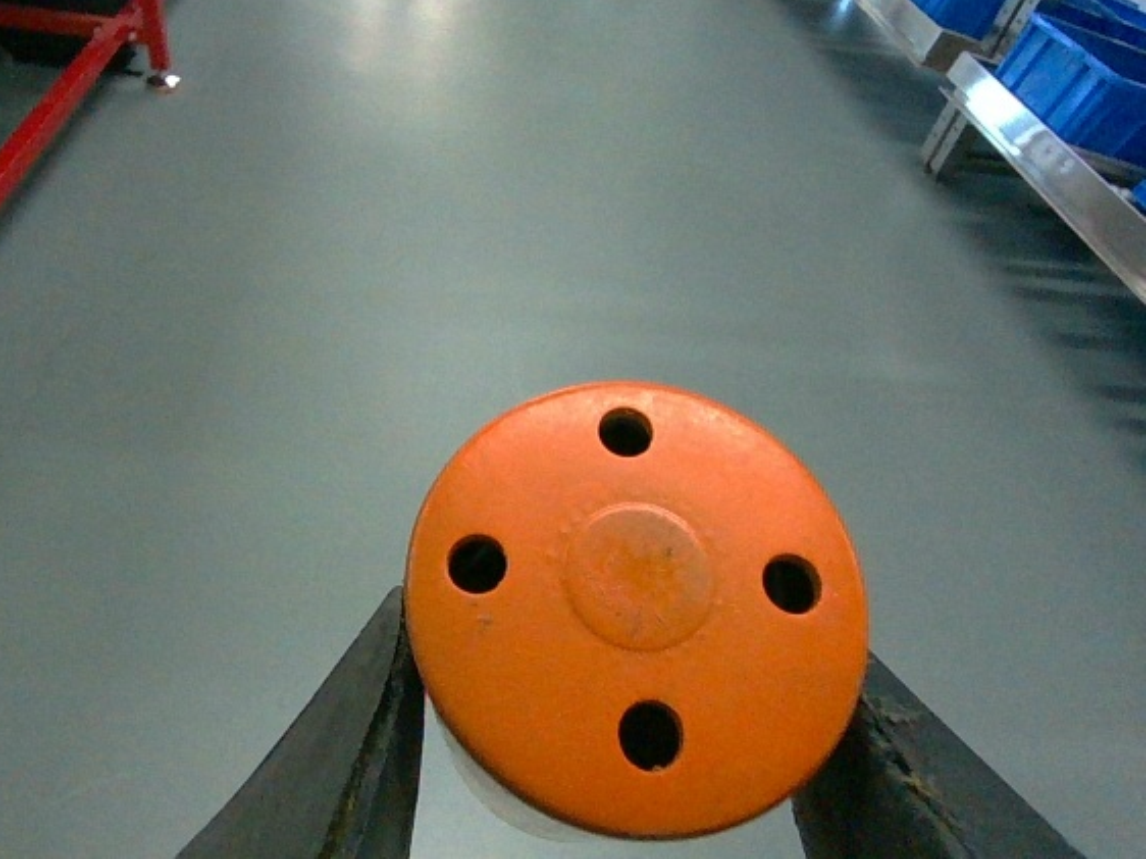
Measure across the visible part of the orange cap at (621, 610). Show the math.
Actual span ≈ 4.1 cm
Opposite edges: (406, 610), (865, 610)
Span in pixels = 865 − 406 = 459 px
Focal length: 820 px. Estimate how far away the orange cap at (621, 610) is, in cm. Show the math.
Depth = focal length × actual span / span in pixels = 820 × 4.1 / 459 = 7.3 cm
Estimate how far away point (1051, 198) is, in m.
1.750
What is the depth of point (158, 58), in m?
2.013
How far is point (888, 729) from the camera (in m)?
0.071
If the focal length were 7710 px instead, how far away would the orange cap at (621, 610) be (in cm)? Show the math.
Depth = focal length × actual span / span in pixels = 7710 × 4.1 / 459 = 68.9 cm
